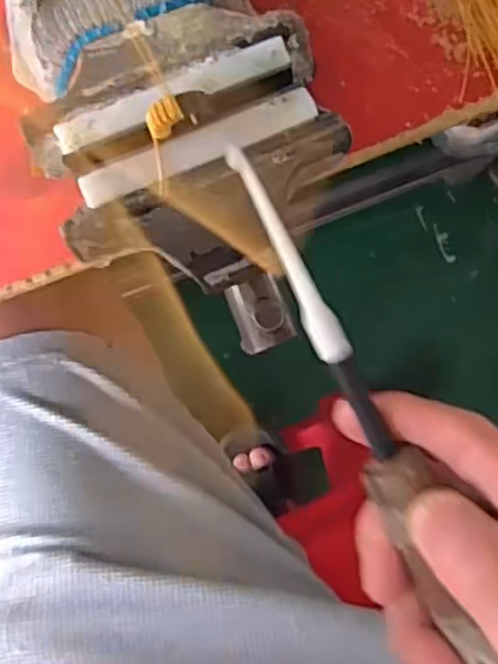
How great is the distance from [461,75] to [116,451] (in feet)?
1.03

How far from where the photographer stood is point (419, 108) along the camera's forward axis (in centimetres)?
35.8

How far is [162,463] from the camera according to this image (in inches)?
20.11

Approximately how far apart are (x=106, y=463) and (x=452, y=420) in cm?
29.5

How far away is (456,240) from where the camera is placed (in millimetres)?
1129

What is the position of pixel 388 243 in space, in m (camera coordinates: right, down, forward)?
(0.220, -0.142, 1.138)

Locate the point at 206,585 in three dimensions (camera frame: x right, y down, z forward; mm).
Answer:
(-24, 140, 458)

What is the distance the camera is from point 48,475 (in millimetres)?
480

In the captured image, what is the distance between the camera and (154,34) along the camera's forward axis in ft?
0.80

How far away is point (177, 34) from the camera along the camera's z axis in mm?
241

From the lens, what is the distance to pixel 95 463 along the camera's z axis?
1.590ft

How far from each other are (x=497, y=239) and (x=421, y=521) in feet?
3.17

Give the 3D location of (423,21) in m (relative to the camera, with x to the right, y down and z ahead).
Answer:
(0.093, -0.164, 0.361)

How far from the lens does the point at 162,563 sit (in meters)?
0.46

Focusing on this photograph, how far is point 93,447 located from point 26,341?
0.304 ft

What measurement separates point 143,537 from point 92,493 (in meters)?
0.04

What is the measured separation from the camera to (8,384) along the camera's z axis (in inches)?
19.84
